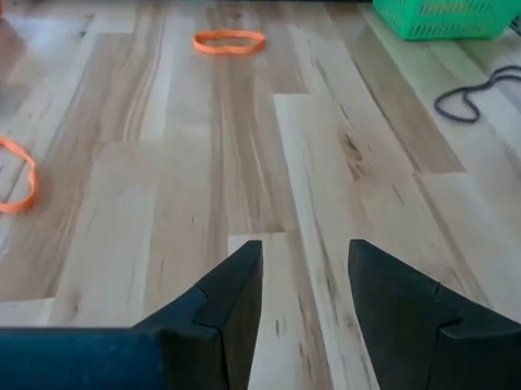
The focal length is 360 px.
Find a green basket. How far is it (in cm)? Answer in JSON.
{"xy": [422, 16], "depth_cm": 36.7}
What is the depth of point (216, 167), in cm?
24.6
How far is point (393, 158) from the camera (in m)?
0.264
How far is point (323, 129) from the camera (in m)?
0.280
